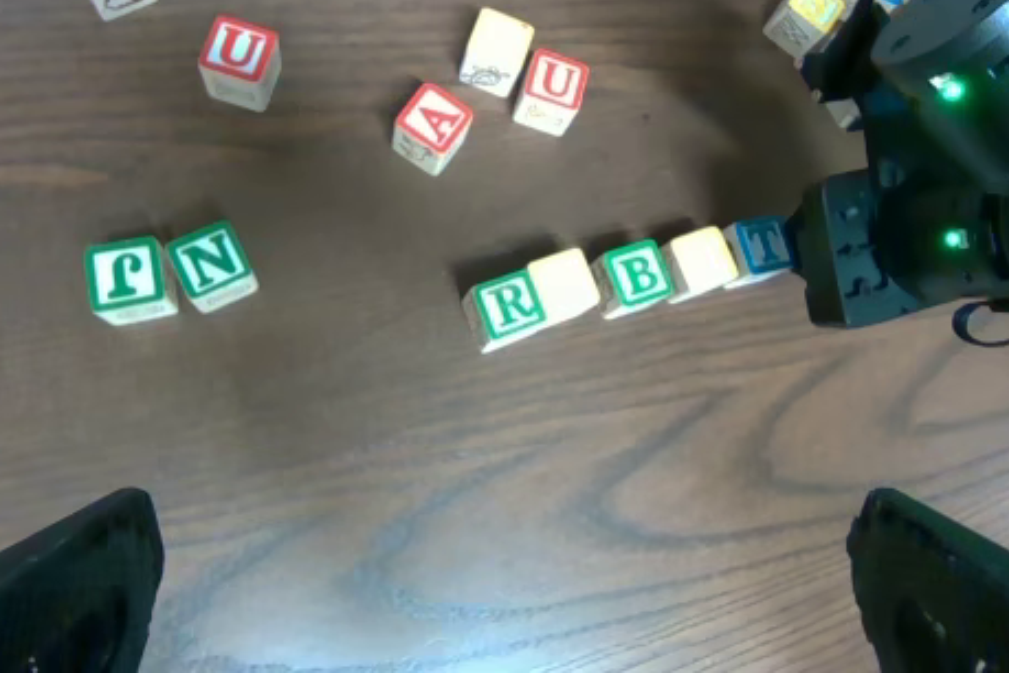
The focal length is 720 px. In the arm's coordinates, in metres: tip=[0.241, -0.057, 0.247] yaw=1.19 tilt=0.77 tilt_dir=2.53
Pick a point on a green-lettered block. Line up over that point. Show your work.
Green-lettered block: pixel (209, 262)
Where the gripper would land: (378, 501)
Gap right in the image: about -0.081 m
Gap up in the image: about 0.101 m
Image right, in the arm's axes = (cos(yaw), sin(yaw)) = (cos(1.19), sin(1.19)) = (0.372, 0.928)
Image up, in the arm's axes = (-sin(yaw), cos(yaw)) = (-0.928, 0.372)
Move = gap right * image right + gap up * image up = -0.081 * (0.372, 0.928) + 0.101 * (-0.928, 0.372) = (-0.124, -0.038) m
Target = tip + move = (0.241, -0.057) + (-0.124, -0.038) = (0.117, -0.095) m
Distance to move = sqrt((-0.124)^2 + (-0.038)^2) = 0.130 m
Already lined up (within 0.02 m)? 0.130 >= 0.02, so no
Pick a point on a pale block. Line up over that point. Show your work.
Pale block: pixel (555, 78)
Where the gripper would land: (378, 501)
Gap right in the image: about 0.078 m
Gap up in the image: about 0.214 m
Image right, in the arm's axes = (cos(yaw), sin(yaw)) = (cos(1.19), sin(1.19)) = (0.372, 0.928)
Image up, in the arm's axes = (-sin(yaw), cos(yaw)) = (-0.928, 0.372)
Move = gap right * image right + gap up * image up = 0.078 * (0.372, 0.928) + 0.214 * (-0.928, 0.372) = (-0.170, 0.152) m
Target = tip + move = (0.241, -0.057) + (-0.170, 0.152) = (0.071, 0.095) m
Distance to move = sqrt((-0.170)^2 + 0.152^2) = 0.228 m
Already lined up (within 0.02 m)? 0.228 >= 0.02, so no
